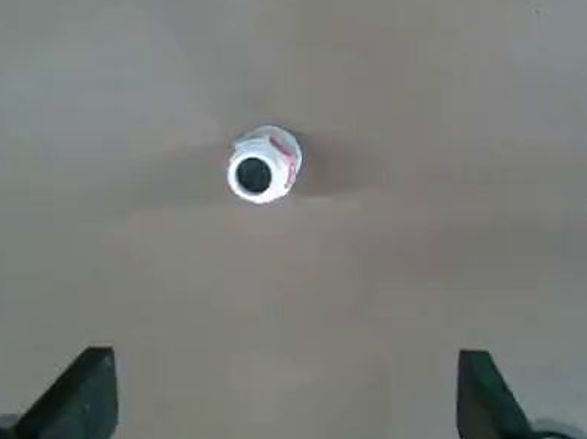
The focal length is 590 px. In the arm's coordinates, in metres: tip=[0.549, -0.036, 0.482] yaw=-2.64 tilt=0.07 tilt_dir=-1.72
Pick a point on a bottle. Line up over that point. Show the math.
Bottle: at (261, 168)
Spot straight below the gripper: (302, 184)
Gap right in the image ≈ -0.030 m
Gap up in the image ≈ 0.030 m
Image right, in the arm's axes = (cos(yaw), sin(yaw)) = (cos(-2.64), sin(-2.64)) = (-0.877, -0.481)
Image up, in the arm's axes = (-sin(yaw), cos(yaw)) = (0.481, -0.877)
Move = gap right × image right + gap up × image up = -0.030 × (-0.877, -0.481) + 0.030 × (0.481, -0.877) = (0.041, -0.012) m
Target = tip + move = (0.549, -0.036) + (0.041, -0.012) = (0.590, -0.048) m
Distance to move = √(0.041² + (-0.012)²) = 0.043 m
Lined up to begin with (within 0.02 m)? 0.043 ≥ 0.02, so no
